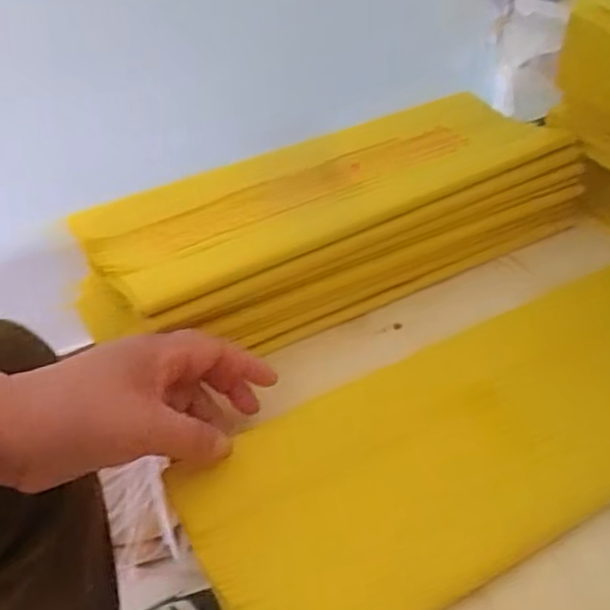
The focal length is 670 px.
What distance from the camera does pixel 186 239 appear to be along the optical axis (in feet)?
1.447

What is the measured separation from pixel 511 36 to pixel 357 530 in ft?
3.074

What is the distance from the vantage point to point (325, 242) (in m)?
0.434

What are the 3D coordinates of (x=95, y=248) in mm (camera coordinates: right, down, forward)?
(-136, -37, 435)

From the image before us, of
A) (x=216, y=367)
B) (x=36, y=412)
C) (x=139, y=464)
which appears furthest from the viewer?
(x=139, y=464)

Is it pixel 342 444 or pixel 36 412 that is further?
pixel 342 444

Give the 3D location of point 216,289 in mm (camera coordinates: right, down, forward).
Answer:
(-53, -9, 401)

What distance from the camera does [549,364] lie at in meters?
0.410

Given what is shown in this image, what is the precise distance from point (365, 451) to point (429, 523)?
2.03 inches

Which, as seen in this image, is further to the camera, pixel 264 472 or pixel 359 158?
pixel 359 158

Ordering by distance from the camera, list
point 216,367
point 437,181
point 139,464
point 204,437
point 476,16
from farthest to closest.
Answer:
point 476,16
point 139,464
point 437,181
point 216,367
point 204,437

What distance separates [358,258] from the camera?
45.6 centimetres

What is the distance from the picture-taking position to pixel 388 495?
1.105 ft

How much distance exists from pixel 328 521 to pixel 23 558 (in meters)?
0.214

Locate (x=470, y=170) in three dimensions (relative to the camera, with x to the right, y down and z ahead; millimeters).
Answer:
(123, -100, 498)

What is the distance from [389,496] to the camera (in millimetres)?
336

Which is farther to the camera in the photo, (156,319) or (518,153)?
(518,153)

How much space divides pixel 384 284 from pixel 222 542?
0.734ft

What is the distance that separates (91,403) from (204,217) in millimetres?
193

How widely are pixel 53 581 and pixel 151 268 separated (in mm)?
226

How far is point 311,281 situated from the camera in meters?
0.441

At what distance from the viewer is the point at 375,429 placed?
36.9cm

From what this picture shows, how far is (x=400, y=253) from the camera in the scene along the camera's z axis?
1.558ft
